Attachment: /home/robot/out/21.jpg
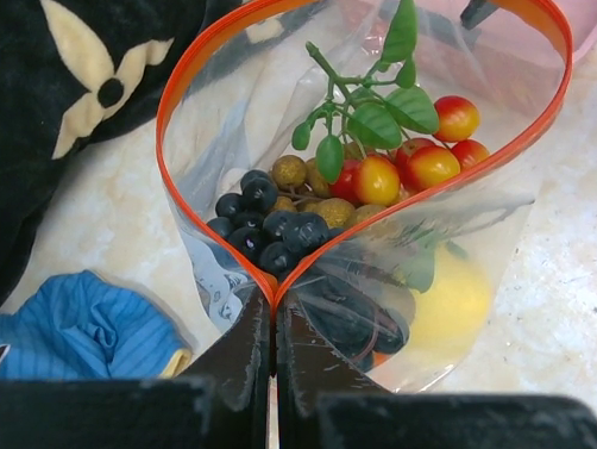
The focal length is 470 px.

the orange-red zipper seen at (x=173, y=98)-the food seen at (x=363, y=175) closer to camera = orange-red zipper
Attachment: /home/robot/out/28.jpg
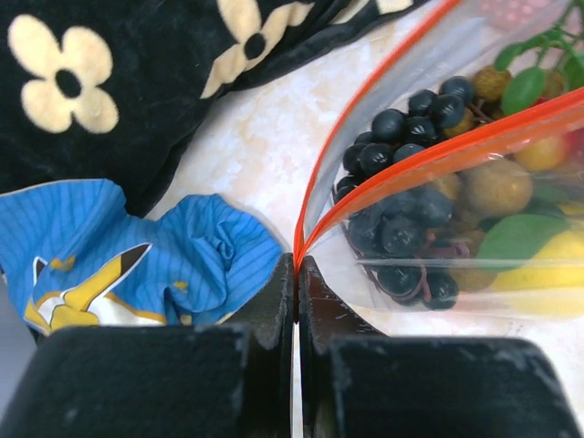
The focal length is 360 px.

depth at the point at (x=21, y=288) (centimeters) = 38
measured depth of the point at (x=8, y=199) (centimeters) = 37
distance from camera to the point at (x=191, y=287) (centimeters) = 35
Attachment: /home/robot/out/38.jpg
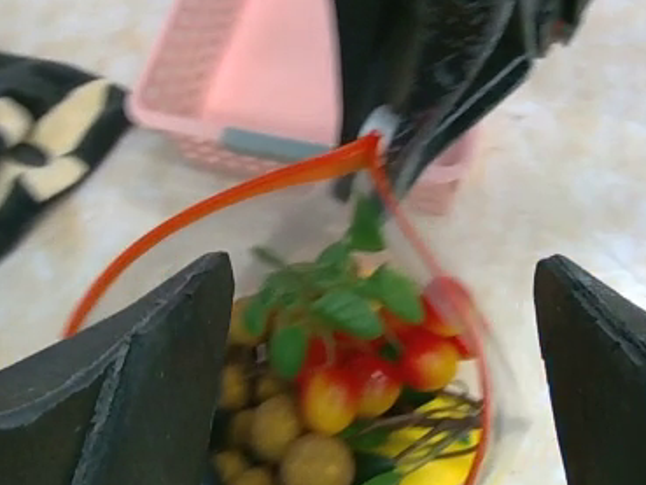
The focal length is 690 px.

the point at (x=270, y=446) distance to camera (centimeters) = 28
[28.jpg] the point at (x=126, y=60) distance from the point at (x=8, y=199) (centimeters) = 20
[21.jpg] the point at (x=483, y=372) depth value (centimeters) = 33
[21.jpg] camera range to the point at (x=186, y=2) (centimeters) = 44
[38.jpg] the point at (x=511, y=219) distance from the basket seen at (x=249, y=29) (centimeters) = 25
